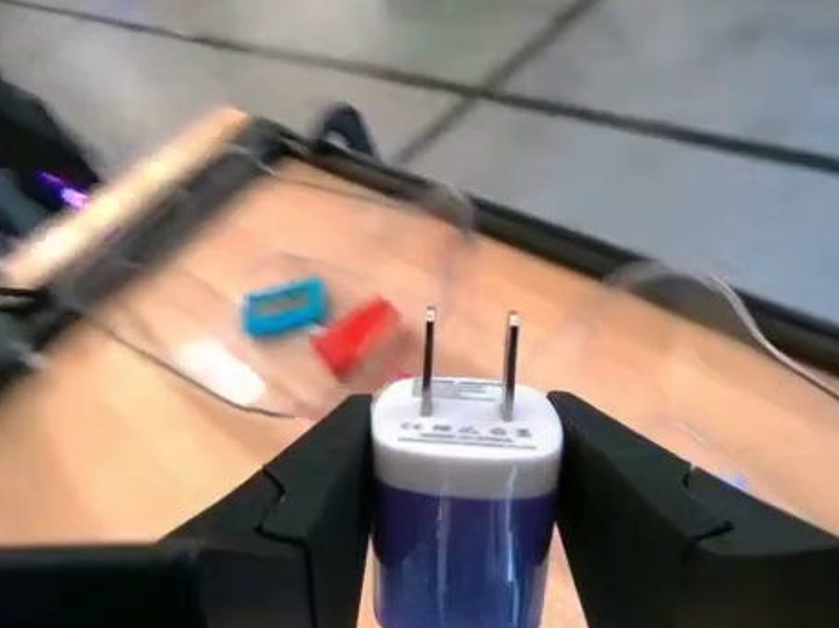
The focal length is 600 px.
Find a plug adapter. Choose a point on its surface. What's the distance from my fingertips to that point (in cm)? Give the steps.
Where the fingertips would meet: at (467, 419), depth ≈ 10.9 cm
Plug adapter: at (468, 433), depth ≈ 9.0 cm
Forward = object depth - fingertip depth = 9.0 - 10.9 = -1.9 cm
Right of the fingertips ≈ -0.2 cm
Down from the fingertips ≈ -0.1 cm
Total distance = √(forward² + right² + down²) = √((-1.9)² + (-0.2)² + (-0.1)²) = 1.9 cm
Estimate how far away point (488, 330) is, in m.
0.412
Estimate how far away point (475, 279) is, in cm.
44.6
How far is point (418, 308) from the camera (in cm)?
44.2
